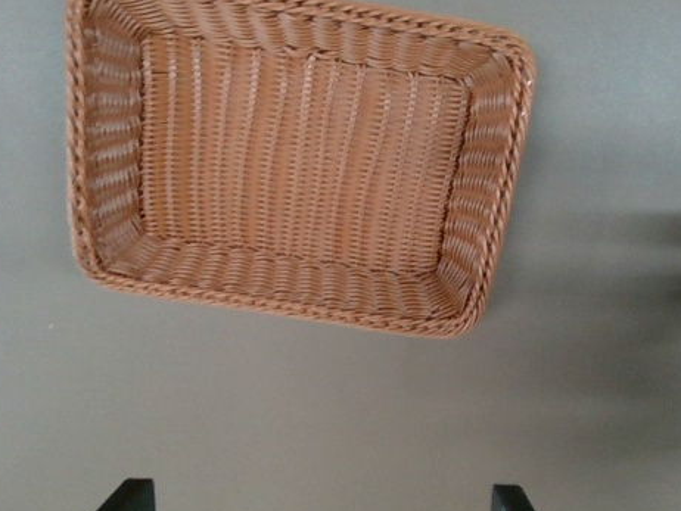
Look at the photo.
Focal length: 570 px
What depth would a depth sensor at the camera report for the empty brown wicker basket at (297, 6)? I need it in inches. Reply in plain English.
I'd say 16.7 inches.
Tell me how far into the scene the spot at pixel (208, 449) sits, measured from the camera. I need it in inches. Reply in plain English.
Around 23.3 inches.
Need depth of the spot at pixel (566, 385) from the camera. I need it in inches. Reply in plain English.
Depth: 22.1 inches.
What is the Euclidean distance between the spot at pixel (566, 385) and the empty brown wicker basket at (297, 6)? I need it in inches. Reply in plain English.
About 16.8 inches apart.
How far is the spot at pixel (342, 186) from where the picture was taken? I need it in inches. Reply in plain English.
It's about 20.1 inches away.
